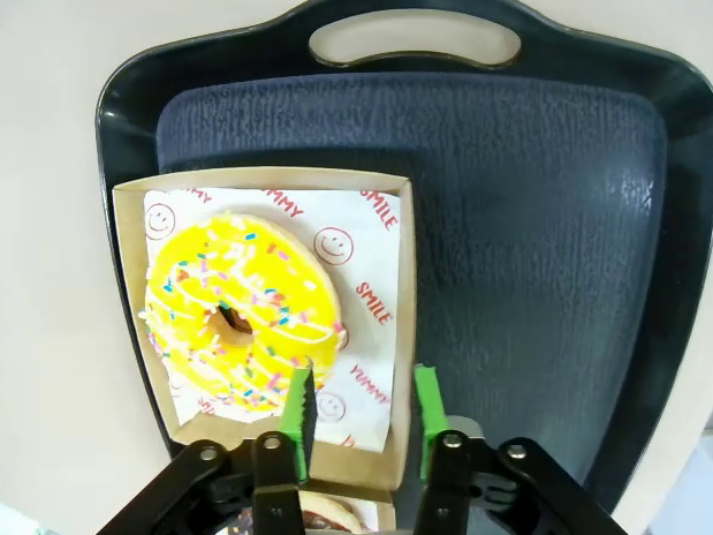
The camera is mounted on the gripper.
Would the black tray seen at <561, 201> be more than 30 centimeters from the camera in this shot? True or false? False
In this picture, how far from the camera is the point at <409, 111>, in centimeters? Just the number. 17
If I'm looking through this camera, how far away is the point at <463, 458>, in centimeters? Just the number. 9
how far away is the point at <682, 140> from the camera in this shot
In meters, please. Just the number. 0.15
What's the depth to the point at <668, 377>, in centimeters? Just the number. 17
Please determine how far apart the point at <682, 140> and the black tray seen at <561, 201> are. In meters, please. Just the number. 0.07
